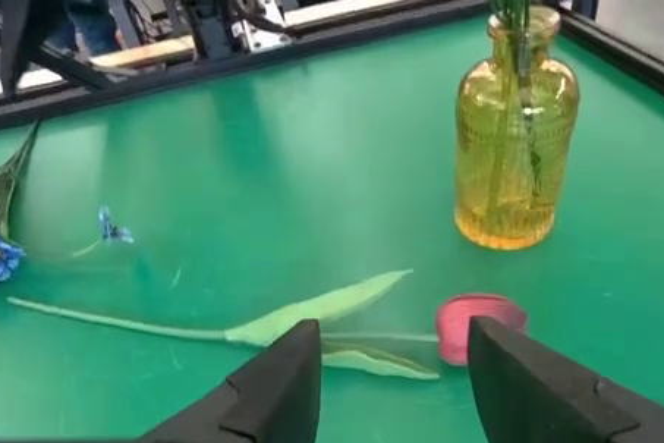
the bud sideways distance from gripper ... right by 4.6 centimetres
tool-frame planar TCP move to the vase ... right by 8.0 centimetres / up by 3.0 centimetres
forward reach from the fingertips to the bud ... 11.2 centimetres
